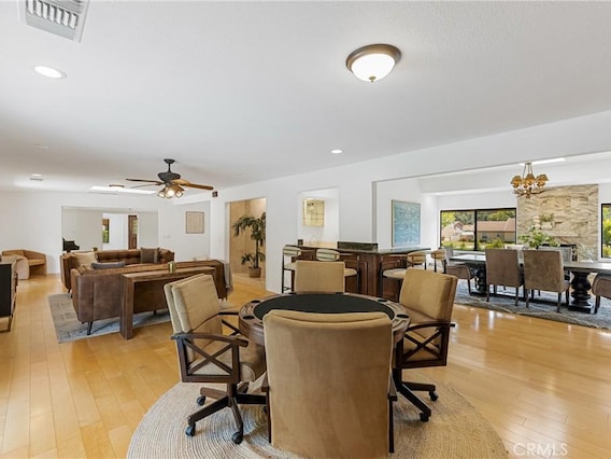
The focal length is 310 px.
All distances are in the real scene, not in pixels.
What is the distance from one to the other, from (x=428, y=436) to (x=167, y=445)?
1669 millimetres

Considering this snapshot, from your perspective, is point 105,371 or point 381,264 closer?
point 105,371

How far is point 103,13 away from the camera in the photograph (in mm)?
1511

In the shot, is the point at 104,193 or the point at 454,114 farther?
the point at 104,193

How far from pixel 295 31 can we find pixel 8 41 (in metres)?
1.62

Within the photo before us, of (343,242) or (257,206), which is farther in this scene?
(257,206)

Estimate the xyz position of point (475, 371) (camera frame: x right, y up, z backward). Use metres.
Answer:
(1.61, -1.34, -2.98)

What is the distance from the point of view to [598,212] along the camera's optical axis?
7065mm

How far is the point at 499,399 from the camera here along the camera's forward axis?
8.23 feet

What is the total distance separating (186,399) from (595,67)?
12.4 ft

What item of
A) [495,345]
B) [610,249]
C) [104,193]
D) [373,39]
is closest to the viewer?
[373,39]

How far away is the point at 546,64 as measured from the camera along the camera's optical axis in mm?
2062

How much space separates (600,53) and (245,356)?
2.95 meters

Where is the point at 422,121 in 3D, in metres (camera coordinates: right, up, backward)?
(1.17, 1.09, -3.16)

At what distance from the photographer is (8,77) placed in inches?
84.5

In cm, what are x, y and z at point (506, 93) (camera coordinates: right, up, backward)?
(159, 108, -251)

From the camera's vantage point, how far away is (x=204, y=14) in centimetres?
154

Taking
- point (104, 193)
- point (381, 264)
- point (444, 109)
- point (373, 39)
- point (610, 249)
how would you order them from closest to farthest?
point (373, 39)
point (444, 109)
point (381, 264)
point (610, 249)
point (104, 193)

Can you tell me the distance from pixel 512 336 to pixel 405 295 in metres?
2.14

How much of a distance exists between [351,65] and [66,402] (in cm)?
321

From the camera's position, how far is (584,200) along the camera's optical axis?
7.24 m

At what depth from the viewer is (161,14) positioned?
153 cm

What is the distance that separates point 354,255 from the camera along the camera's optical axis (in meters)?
5.13
